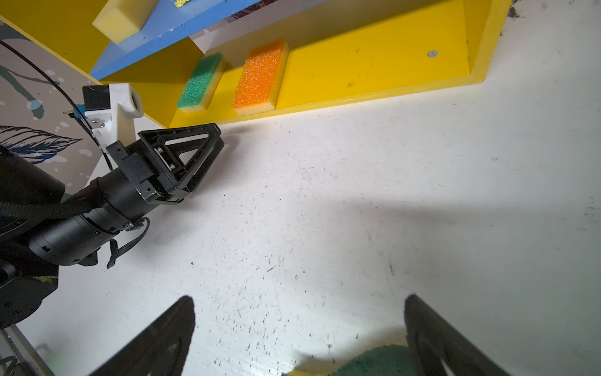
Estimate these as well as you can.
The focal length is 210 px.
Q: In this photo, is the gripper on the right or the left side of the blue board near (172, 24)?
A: right
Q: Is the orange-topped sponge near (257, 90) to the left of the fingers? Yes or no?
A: Yes
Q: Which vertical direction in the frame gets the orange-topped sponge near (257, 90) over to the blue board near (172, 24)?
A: up
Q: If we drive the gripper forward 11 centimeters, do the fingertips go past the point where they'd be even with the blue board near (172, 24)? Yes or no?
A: No
